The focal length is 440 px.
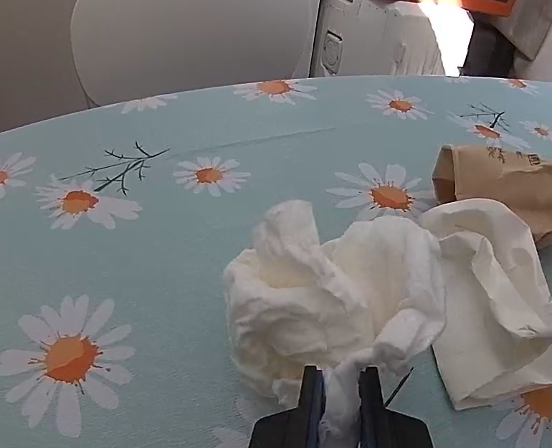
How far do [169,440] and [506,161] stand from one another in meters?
0.196

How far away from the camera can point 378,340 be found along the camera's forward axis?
0.113 metres

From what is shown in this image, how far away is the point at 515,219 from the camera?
159 millimetres

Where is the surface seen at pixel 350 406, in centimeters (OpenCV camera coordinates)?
(1.9, 4.8, 10.8)

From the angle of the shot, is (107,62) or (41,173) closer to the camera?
(41,173)

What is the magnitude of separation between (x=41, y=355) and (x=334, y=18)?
3.685 ft

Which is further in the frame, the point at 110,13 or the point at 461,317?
the point at 110,13

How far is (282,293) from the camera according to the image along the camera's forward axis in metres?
0.126

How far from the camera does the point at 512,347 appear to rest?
0.432 feet

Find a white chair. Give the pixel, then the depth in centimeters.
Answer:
(196, 21), 64.8 centimeters

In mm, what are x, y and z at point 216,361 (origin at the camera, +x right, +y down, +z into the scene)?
(-23, 51, 160)

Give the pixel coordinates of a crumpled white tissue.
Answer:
(332, 293)

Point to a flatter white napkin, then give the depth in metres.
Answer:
[497, 307], 0.136 metres

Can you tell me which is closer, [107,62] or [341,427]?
[341,427]

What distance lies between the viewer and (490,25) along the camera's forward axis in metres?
1.093

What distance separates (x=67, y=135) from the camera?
0.919 ft

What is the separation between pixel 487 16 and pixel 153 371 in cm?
130.3

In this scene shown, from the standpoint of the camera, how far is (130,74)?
64.4 cm

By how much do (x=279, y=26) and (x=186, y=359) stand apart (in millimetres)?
669

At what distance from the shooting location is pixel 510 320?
0.131 meters
